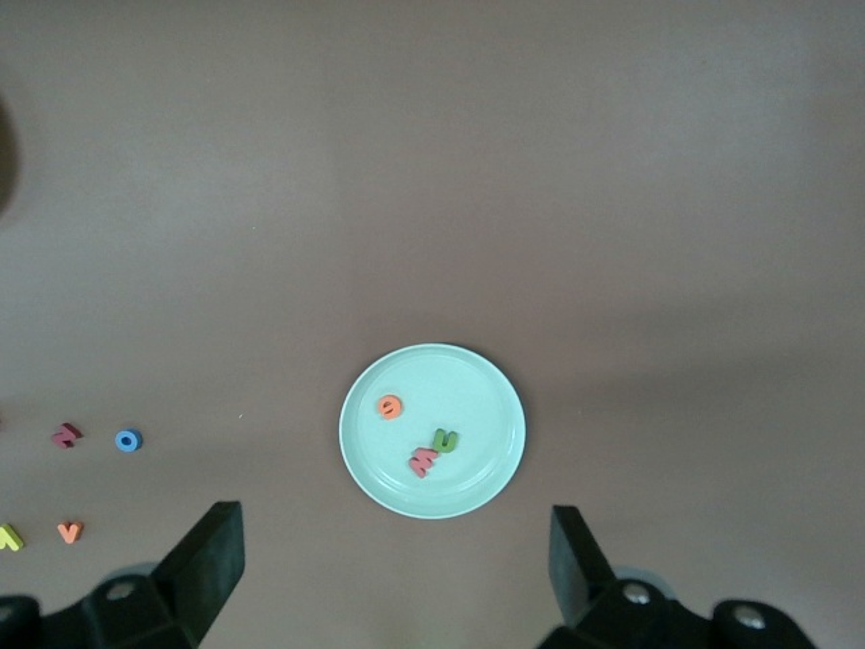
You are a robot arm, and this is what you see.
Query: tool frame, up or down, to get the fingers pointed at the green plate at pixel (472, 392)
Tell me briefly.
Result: It's down in the gripper's frame.
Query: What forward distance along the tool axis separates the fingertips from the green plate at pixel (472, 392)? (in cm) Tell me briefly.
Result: Something like 39.7 centimeters.
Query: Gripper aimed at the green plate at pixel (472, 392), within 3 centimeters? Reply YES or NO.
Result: NO
